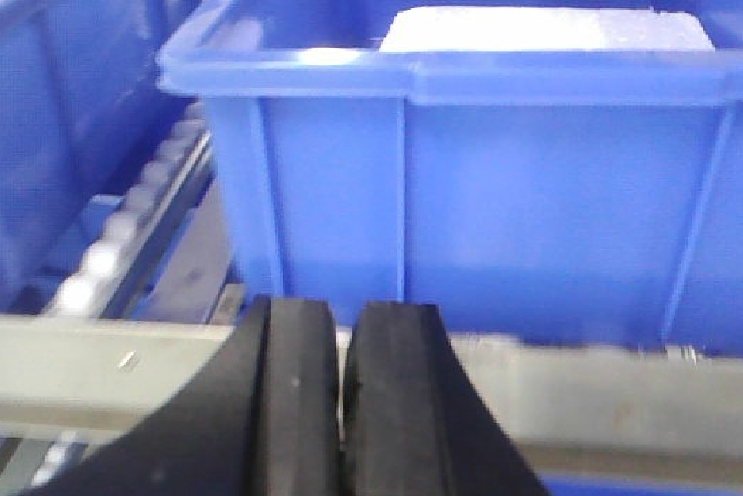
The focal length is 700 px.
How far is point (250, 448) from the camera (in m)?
0.081
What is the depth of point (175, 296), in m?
0.460
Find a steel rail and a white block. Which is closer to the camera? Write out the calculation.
Steel rail: pixel (58, 361), depth: about 42.2 cm
White block: pixel (545, 28), depth: about 57.7 cm
Comparison: 42.2 < 57.7
Closer to the camera: steel rail
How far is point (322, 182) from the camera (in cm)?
35.6
